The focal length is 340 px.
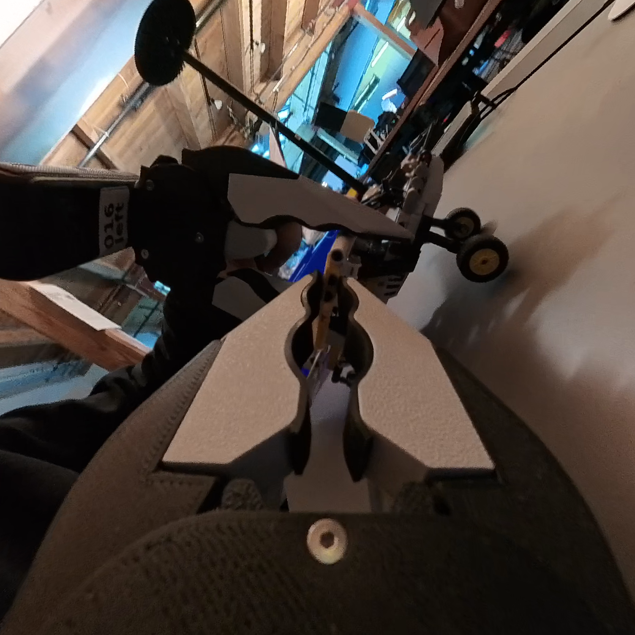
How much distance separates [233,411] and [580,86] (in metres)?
0.383

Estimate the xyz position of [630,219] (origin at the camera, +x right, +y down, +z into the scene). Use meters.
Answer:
(0.145, -0.046, 0.150)

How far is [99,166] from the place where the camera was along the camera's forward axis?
4027 millimetres

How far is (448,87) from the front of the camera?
77.65 inches

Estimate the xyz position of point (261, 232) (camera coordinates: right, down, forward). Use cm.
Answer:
(-3.5, -5.5, 21.7)

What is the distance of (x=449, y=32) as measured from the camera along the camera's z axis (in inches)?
70.40

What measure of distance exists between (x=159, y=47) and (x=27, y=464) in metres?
1.885

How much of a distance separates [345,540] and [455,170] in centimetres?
54.2

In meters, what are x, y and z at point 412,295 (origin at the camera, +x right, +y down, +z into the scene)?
(0.100, -0.023, 0.346)

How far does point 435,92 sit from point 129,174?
2.430 meters

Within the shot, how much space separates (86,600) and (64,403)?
1.362 ft

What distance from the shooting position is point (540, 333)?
0.161m

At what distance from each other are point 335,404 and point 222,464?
0.313 m

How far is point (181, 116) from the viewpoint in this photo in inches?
187.92

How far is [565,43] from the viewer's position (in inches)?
14.93

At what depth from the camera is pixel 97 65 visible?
6.933ft

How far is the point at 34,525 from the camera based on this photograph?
0.280m

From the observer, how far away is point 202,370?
0.087 metres
